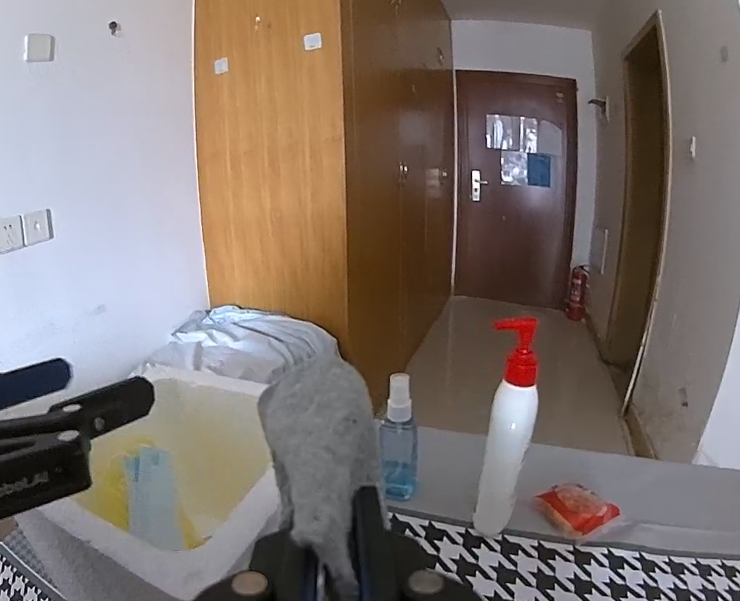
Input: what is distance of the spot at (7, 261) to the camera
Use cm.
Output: Roughly 83.3 cm.
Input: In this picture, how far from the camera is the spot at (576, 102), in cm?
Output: Roughly 314.9 cm.
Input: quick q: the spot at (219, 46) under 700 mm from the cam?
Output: No.
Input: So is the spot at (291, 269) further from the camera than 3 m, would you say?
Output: No.
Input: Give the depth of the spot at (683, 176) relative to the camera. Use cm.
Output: Roughly 142.8 cm.
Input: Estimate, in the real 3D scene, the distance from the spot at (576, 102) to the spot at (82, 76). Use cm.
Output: Roughly 350.8 cm.
